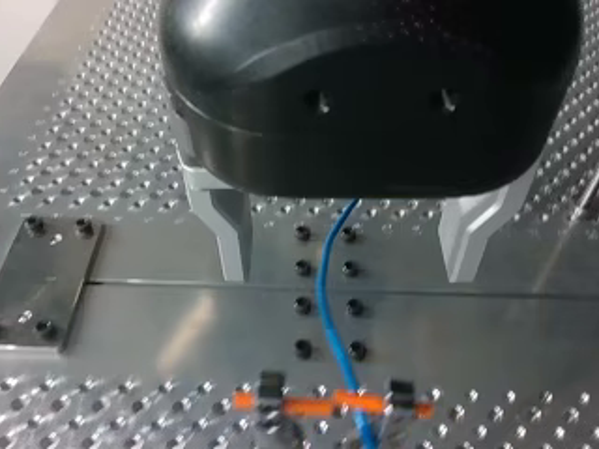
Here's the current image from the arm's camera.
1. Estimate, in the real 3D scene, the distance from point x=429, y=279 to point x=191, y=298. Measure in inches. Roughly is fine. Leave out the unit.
6
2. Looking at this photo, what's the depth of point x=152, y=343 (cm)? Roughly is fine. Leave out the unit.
31
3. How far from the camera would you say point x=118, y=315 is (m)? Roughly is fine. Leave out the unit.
0.33
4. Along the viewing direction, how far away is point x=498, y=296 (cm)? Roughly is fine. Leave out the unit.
35
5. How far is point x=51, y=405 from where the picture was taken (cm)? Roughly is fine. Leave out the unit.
29
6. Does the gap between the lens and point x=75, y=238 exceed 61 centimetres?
No.
